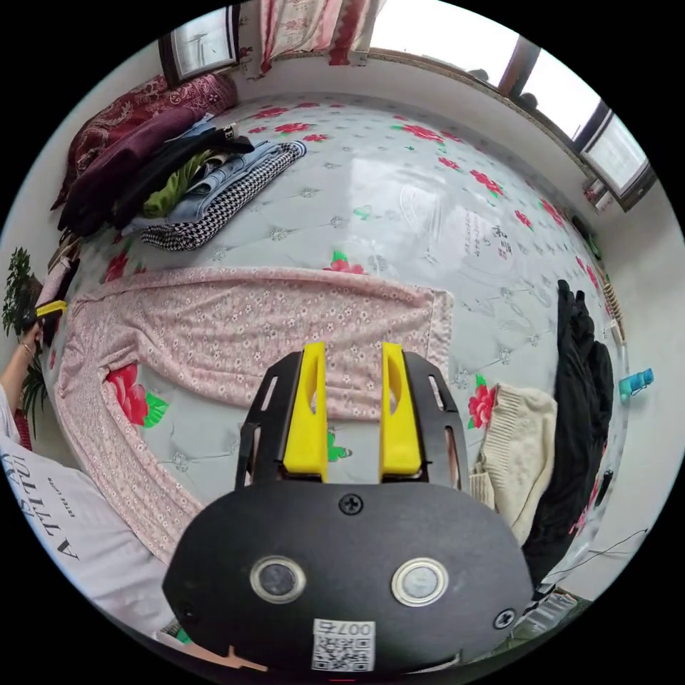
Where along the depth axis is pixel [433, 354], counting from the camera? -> 25.6 centimeters.
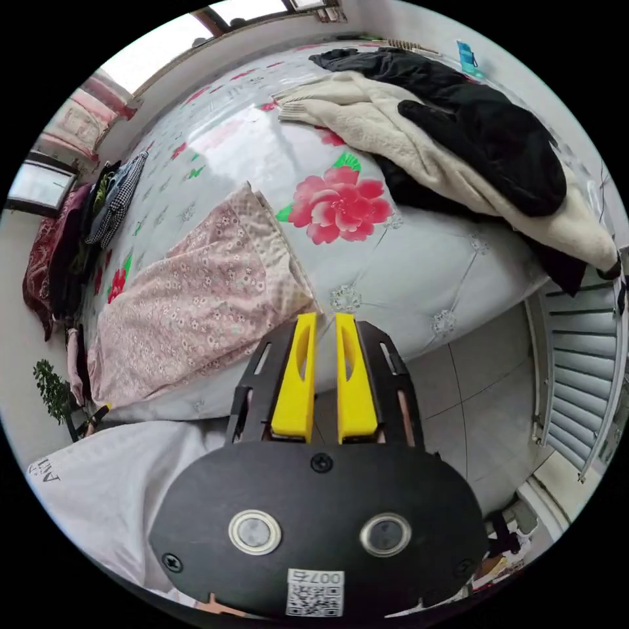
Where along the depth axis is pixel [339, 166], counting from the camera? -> 18.2 centimeters.
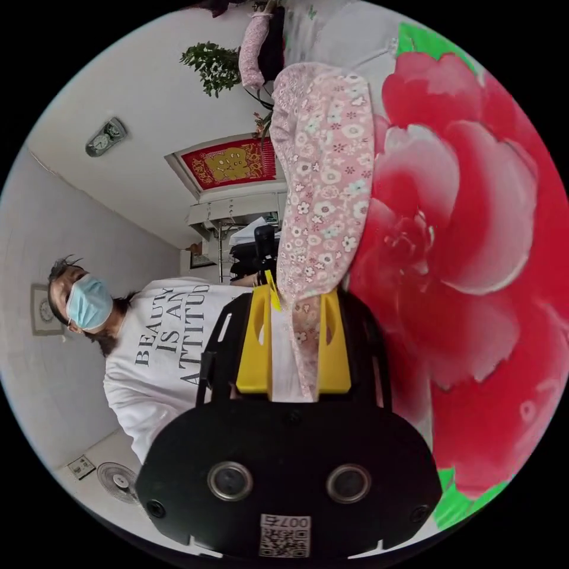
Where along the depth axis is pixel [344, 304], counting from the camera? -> 9.5 centimeters.
